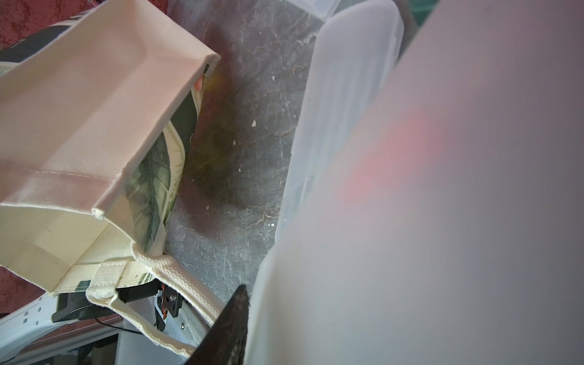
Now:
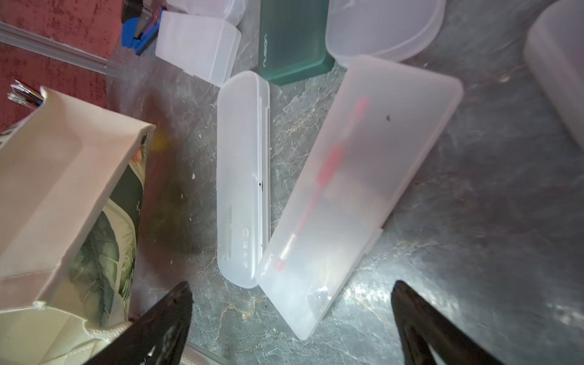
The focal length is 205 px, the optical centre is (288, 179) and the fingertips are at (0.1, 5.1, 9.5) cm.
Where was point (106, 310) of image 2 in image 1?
[151, 237]
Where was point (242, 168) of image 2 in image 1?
[333, 128]
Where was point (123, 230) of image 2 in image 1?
[176, 159]
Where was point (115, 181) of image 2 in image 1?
[178, 103]
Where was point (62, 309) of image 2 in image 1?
[116, 224]
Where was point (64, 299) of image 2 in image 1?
[119, 214]
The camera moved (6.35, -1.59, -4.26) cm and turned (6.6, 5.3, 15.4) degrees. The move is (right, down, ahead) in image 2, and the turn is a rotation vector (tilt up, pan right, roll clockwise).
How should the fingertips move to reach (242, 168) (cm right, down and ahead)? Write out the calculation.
Match in image 1: (333, 128)
Lens distortion: small
Without the rotation = (333, 128) rotated by (-6.6, -5.3, -15.4) degrees = (301, 146)
Parallax in x = 301 − 242 = 59 px
Pixels from centre = 301 − 288 = 13 px
Depth = (focal length × move right − pixels from centre × move ahead) ÷ parallax = (205 × 6.35 − 13 × (-4.26)) ÷ 59 = (1301.75 − (-55.38)) ÷ 59 = 1357.13 ÷ 59 = 23.0 cm
Right of the camera = (x − centre x) × depth ÷ focal length = (242 − 288) × 23.0 ÷ 205 = -5.2 cm
Down from the camera = (y − centre y) × depth ÷ focal length = (168 − 179) × 23.0 ÷ 205 = -1.2 cm
Offset = (right, down, depth) − fingertips = (-5.2, -1.2, 23.0) − (0.1, 5.1, 9.5) = (-5.3, -6.3, 13.5) cm
If I closed now, would that point be between the fingertips? no
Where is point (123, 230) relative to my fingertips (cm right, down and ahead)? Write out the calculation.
Match in image 1: (176, 159)
Lens distortion: small
Without the rotation = (176, 159) rotated by (-6.6, -5.3, -15.4) degrees = (152, 217)
Parallax in x = 152 − 123 = 29 px
Pixels from centre = 152 − 288 = -136 px
Depth = (focal length × move right − pixels from centre × move ahead) ÷ parallax = (205 × 6.35 − (-136) × (-4.26)) ÷ 29 = (1301.75 − 579.36) ÷ 29 = 722.39 ÷ 29 = 24.9 cm
Right of the camera ≈ -20.1 cm
Down from the camera ≈ 5.9 cm
Offset = (right, down, depth) − fingertips = (-20.1, 5.9, 24.9) − (0.1, 5.1, 9.5) = (-20.2, 0.8, 15.4) cm
If I closed now, would that point be between the fingertips? no
